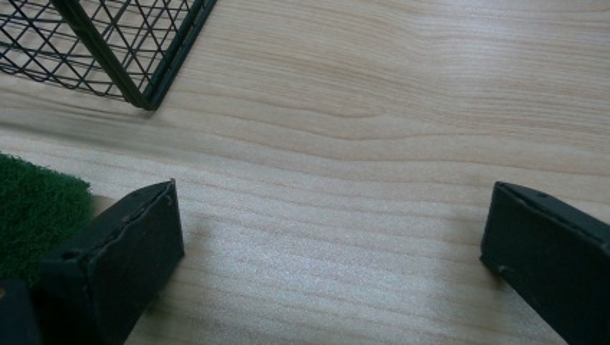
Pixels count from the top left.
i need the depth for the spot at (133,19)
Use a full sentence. From where the picture was taken, the spot at (133,19) is about 14.3 centimetres away.
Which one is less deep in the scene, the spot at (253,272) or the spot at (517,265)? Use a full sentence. In the comparison between the spot at (253,272) and the spot at (517,265), the closer to the camera is the spot at (517,265).
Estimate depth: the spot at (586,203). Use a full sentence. Looking through the camera, the spot at (586,203) is about 10.3 centimetres away.
